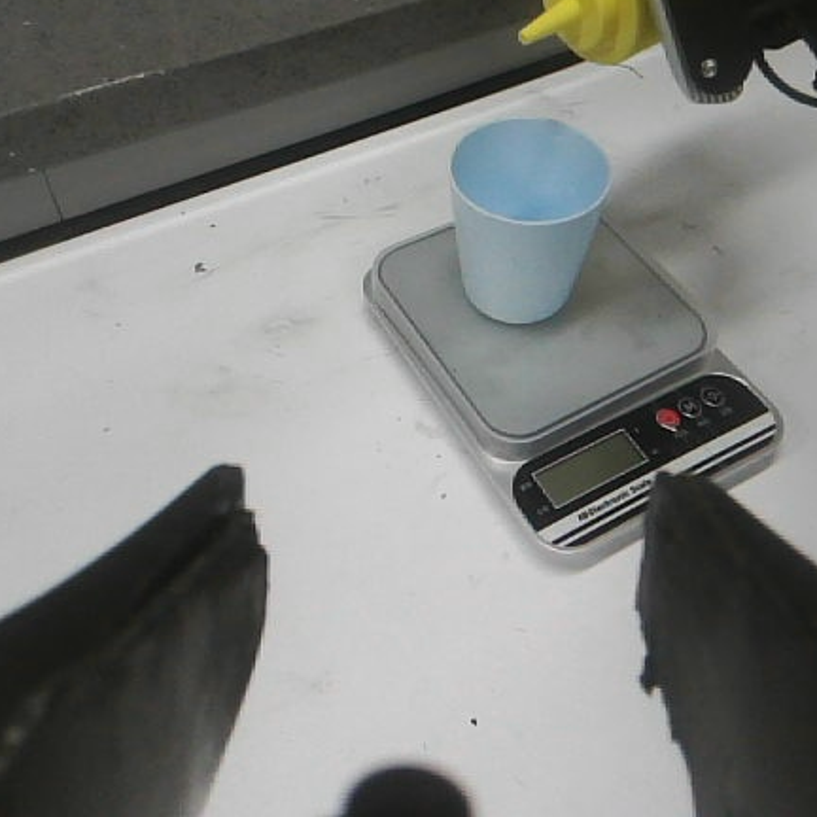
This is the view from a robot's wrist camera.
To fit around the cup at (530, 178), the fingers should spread 6.5 cm.
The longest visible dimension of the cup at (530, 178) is 9.9 cm.
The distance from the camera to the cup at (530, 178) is 46.1 cm.
